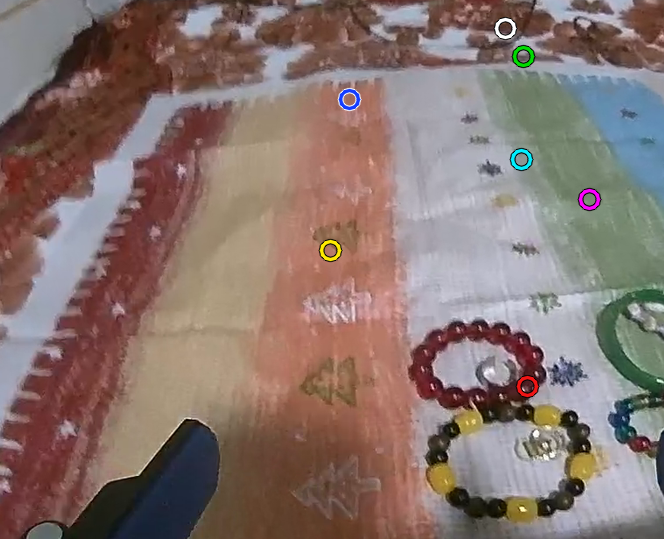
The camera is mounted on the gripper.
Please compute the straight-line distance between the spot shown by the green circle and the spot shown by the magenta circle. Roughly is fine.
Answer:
approx. 14 inches
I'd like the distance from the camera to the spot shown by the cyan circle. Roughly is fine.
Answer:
approx. 19 inches
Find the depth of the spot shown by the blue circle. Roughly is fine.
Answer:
approx. 24 inches
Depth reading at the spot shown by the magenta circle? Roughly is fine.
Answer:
approx. 16 inches
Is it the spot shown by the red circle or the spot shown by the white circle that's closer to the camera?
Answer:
the spot shown by the red circle
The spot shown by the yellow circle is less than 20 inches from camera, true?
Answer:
yep
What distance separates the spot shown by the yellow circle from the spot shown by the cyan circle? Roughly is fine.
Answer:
approx. 8 inches
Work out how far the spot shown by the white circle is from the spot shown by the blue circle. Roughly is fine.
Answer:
approx. 14 inches
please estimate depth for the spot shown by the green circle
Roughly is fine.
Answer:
approx. 27 inches
